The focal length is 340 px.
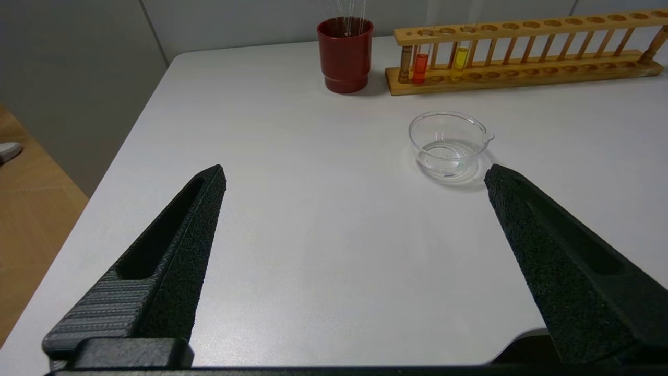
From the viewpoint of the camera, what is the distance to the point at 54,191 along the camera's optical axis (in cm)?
152.1

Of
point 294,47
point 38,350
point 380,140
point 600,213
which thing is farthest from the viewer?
point 294,47

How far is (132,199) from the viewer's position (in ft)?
1.29

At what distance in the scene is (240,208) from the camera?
372 millimetres

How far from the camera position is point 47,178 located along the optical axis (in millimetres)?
1587

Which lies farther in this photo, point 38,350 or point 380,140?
point 380,140

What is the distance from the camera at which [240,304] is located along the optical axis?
29.6cm

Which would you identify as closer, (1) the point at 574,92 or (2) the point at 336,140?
(2) the point at 336,140

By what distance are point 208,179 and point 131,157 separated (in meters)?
0.41

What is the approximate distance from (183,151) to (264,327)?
0.27 m

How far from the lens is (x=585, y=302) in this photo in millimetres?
74

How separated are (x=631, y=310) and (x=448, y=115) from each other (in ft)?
1.36

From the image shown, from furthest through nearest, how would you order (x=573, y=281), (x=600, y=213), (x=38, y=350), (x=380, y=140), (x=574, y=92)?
(x=574, y=92) → (x=380, y=140) → (x=600, y=213) → (x=38, y=350) → (x=573, y=281)

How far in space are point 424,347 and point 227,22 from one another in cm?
64.0

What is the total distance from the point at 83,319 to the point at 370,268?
26.5cm

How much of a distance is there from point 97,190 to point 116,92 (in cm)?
46.0

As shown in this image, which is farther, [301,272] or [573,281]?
[301,272]

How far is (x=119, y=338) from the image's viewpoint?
63mm

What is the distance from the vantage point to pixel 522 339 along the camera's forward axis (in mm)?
265

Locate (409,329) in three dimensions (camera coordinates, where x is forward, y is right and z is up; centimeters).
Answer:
(27.2, 6.4, -11.7)

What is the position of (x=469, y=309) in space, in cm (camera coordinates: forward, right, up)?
(27.9, 11.6, -10.4)

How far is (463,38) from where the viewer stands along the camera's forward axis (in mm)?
453

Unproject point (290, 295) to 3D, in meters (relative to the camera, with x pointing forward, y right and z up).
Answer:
(0.299, -0.035, -0.098)
